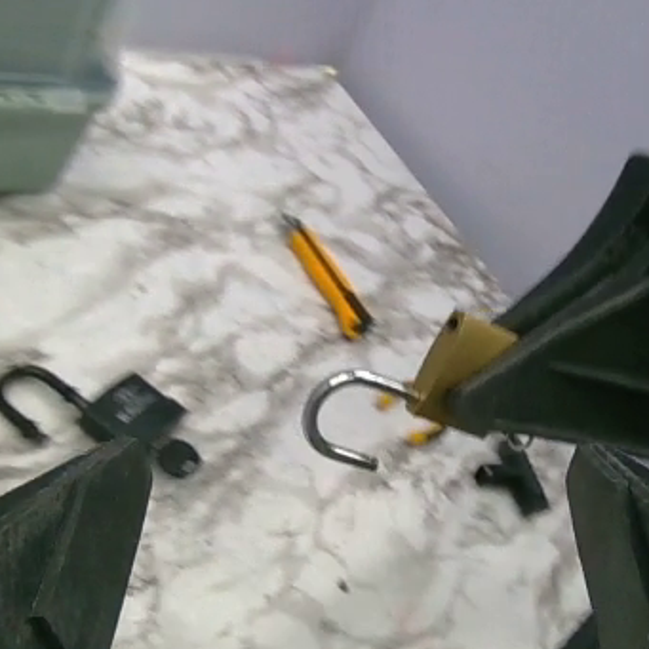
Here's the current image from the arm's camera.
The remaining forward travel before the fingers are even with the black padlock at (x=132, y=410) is 208mm.
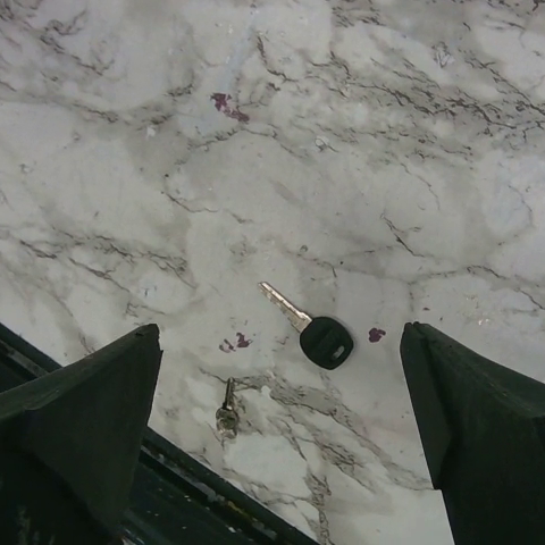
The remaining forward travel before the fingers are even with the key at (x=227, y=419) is 29mm.
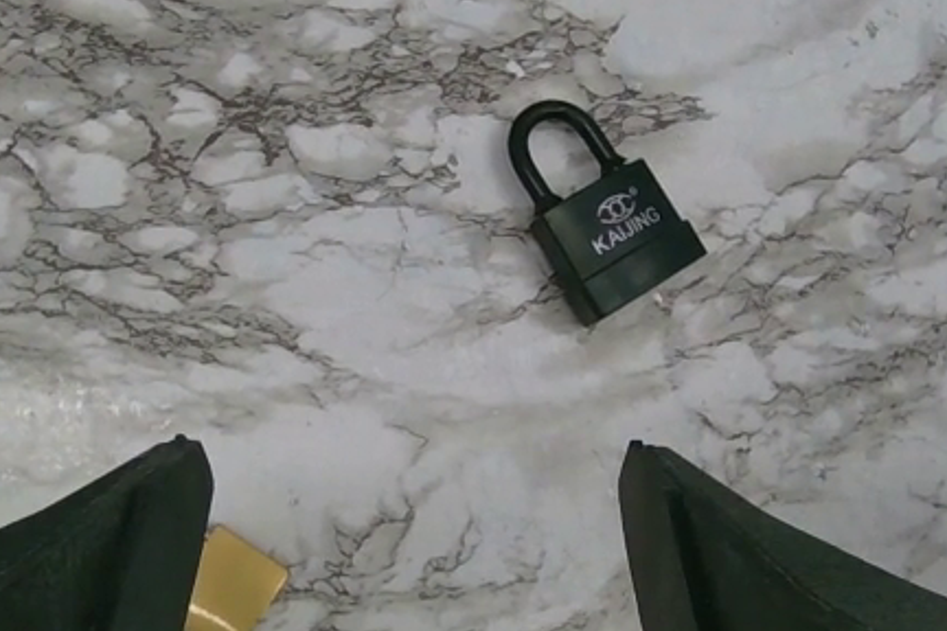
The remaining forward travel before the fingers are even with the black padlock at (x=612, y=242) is 165mm.
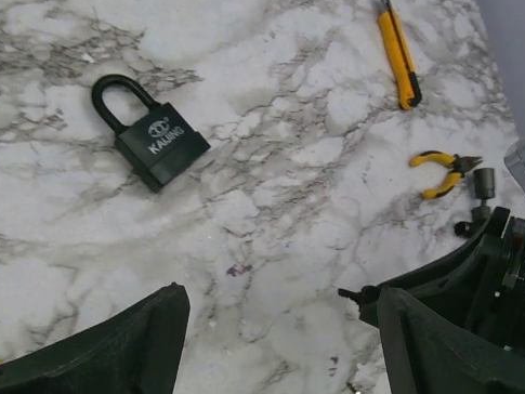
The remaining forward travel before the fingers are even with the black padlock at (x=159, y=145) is 173mm.
